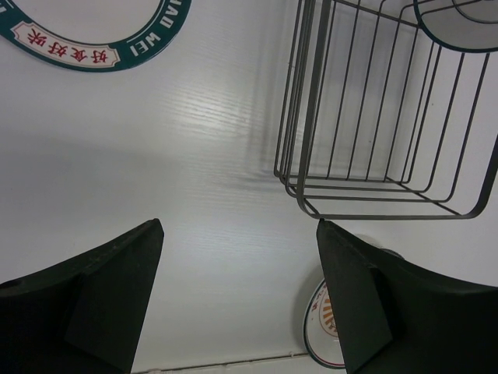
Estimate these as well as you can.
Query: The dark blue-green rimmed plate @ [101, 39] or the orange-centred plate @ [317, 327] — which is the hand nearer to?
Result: The dark blue-green rimmed plate.
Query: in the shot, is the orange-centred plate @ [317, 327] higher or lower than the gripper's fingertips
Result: Lower.
